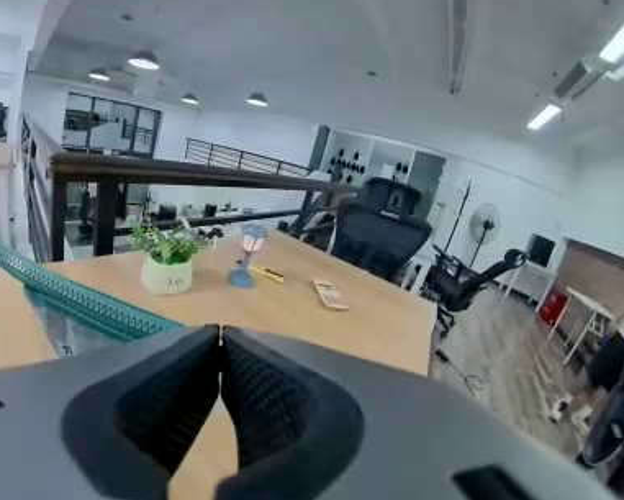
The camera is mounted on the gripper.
Work out how far the spot at (194, 17) is from the camera's viewpoint.
2.40 m
Estimate the distance from the camera to the spot at (177, 13).
2.25 m
What's the camera's distance to the spot at (213, 127)?
5.64 m
Which one is closer up, the spot at (384, 122) or the spot at (2, 210)?
the spot at (2, 210)
Is it more than 2 m from the camera to the spot at (336, 94)? Write 1 for yes and 0 for no.
1
Distance of the spot at (153, 169) from the lens?
0.62 m
